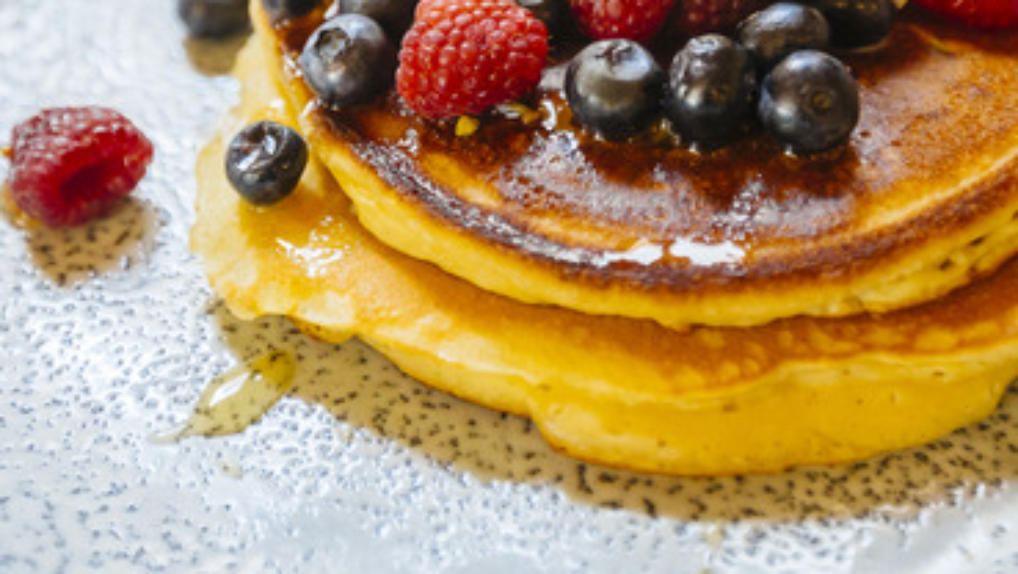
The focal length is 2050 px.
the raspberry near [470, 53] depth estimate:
32 cm
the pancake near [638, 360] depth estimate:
30 cm
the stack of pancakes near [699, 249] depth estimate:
30 cm
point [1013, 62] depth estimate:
33 cm
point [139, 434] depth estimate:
30 cm
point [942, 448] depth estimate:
29 cm
